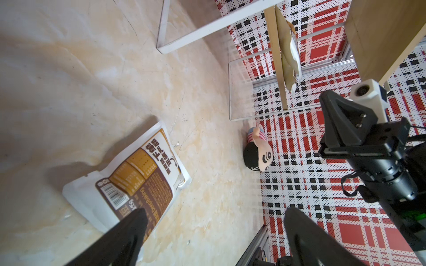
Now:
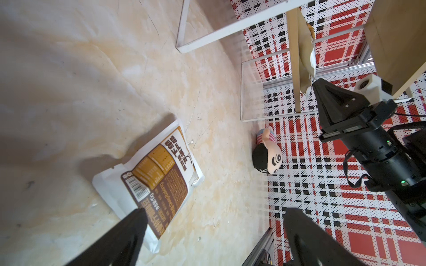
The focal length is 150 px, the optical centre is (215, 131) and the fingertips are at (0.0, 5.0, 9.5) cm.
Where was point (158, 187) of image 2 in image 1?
[138, 193]
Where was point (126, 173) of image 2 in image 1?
[101, 181]
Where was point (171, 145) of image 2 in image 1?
[153, 149]
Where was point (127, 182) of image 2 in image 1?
[103, 190]
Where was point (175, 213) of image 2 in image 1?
[160, 218]
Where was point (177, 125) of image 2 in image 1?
[159, 128]
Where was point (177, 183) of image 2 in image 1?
[160, 188]
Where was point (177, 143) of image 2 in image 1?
[159, 146]
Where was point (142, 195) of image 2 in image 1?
[120, 202]
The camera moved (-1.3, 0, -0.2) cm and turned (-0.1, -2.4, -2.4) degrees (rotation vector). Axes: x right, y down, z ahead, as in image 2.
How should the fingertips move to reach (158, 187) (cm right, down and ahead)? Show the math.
Match in image 1: (138, 193)
Lens distortion: small
Without the rotation = (138, 193) rotated by (0.1, 2.4, 2.4) degrees = (143, 188)
Shift in x = 143 − 158 = -15 px
Pixels from centre = 143 − 215 = -72 px
Depth = (focal length × move right − pixels from centre × move ahead) / shift = (150 × (-1.3) − (-72) × (-0.2)) / (-15) = (-195 − 14.4) / (-15) = -209.4 / (-15) = 14.0 cm
Right of the camera ≈ -5.3 cm
Down from the camera ≈ 4.9 cm
Offset = (right, down, depth) − fingertips = (-5.3, 4.9, 14.0) − (0.0, 5.0, 9.5) = (-5.3, -0.1, 4.5) cm
Is that point where the fingertips would close? no
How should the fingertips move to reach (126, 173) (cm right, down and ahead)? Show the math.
Match in image 1: (101, 181)
Lens distortion: small
Without the rotation = (101, 181) rotated by (0.1, 2.4, 2.4) degrees = (109, 175)
Shift in x = 109 − 126 = -17 px
Pixels from centre = 109 − 215 = -106 px
Depth = (focal length × move right − pixels from centre × move ahead) / shift = (150 × (-1.3) − (-106) × (-0.2)) / (-17) = (-195 − 21.2) / (-17) = -216.2 / (-17) = 12.7 cm
Right of the camera ≈ -7.6 cm
Down from the camera ≈ 3.4 cm
Offset = (right, down, depth) − fingertips = (-7.6, 3.4, 12.7) − (0.0, 5.0, 9.5) = (-7.6, -1.6, 3.2) cm
Is that point where the fingertips would close? no
